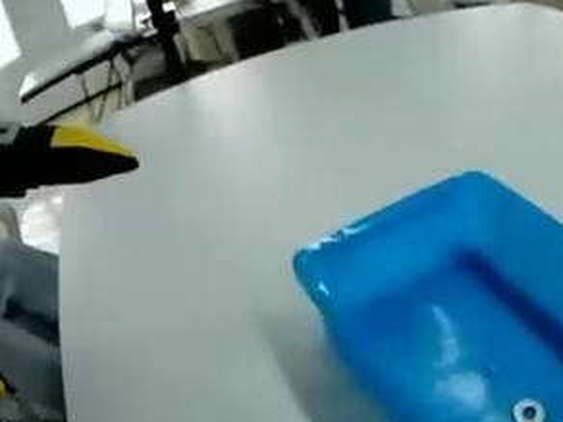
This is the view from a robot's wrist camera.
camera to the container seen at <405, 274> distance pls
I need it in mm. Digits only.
217

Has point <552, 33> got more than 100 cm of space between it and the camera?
nope

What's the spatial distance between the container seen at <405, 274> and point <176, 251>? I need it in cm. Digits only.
17

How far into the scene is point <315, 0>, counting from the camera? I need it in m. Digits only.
2.19

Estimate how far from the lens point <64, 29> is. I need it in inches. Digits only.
125

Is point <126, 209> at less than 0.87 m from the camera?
yep

